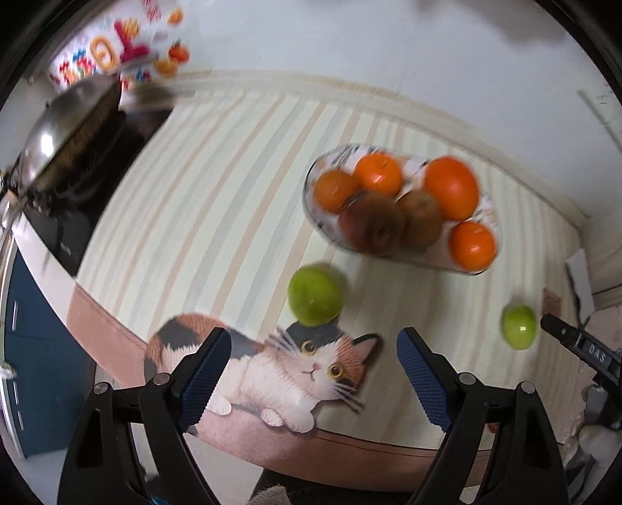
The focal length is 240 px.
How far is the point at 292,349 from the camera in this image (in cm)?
24.8

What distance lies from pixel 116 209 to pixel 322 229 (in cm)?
35.8

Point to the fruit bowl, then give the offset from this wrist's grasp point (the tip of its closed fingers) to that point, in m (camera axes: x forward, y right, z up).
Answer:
(491, 218), offset (0.138, 0.256, 0.100)

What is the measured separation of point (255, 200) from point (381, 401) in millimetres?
292

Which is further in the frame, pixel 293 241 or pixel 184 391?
pixel 293 241

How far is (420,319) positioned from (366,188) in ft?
0.55

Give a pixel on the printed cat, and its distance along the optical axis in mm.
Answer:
(303, 365), 243 mm

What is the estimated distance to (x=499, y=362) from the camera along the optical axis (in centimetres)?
23.4

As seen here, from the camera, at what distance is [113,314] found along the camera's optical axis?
25.4cm

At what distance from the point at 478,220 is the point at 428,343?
0.19 meters

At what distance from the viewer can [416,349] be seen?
0.304ft

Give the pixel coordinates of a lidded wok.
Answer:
(58,132)

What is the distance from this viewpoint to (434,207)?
0.22 metres

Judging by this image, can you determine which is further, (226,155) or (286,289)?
(226,155)

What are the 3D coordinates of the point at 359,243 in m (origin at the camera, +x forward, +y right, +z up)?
(0.217, 0.043, 0.018)

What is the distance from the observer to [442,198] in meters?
0.24

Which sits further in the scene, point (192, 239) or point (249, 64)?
point (249, 64)

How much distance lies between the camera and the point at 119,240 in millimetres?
286

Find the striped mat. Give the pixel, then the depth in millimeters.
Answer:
[218, 202], 300 millimeters

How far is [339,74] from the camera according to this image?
0.30 metres

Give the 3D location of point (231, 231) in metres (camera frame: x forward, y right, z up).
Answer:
(0.288, -0.102, 0.040)
